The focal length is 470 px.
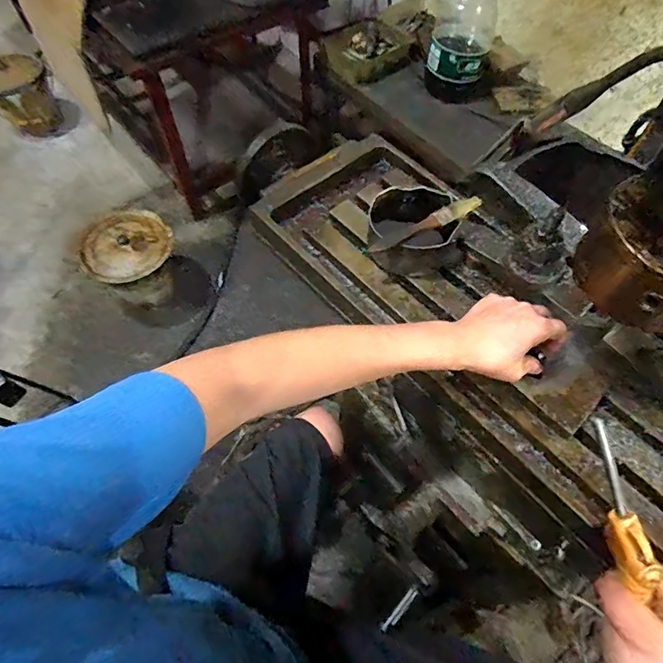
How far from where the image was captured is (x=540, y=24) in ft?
4.909

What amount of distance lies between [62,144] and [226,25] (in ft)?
3.383

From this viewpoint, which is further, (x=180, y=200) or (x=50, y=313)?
(x=180, y=200)

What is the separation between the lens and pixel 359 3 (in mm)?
1862

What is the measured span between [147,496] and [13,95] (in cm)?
208.5

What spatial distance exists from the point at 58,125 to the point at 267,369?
82.74 inches

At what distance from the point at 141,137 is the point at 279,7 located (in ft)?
2.736

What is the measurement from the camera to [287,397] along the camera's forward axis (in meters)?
0.390

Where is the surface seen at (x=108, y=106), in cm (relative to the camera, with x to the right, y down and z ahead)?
(-105.4, -107.1, 222.1)

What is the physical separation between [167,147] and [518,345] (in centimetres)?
183.6

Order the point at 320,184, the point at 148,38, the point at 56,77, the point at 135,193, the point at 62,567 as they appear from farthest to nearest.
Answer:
1. the point at 56,77
2. the point at 135,193
3. the point at 148,38
4. the point at 320,184
5. the point at 62,567

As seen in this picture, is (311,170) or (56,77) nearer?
(311,170)

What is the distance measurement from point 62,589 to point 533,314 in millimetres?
394

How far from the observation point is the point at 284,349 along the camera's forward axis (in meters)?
0.372

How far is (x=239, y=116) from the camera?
175.6cm

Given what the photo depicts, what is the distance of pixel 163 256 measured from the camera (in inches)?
52.85

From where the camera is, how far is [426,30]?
1581 millimetres

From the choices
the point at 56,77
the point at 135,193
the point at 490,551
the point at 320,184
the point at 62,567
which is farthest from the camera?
the point at 56,77

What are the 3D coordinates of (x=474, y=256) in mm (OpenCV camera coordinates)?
(178, -94, 566)

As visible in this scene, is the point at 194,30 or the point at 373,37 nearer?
the point at 194,30

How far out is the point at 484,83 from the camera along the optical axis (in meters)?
1.374

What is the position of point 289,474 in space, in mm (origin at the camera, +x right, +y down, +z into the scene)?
(-56, 196, 673)

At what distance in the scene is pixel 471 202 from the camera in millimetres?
545
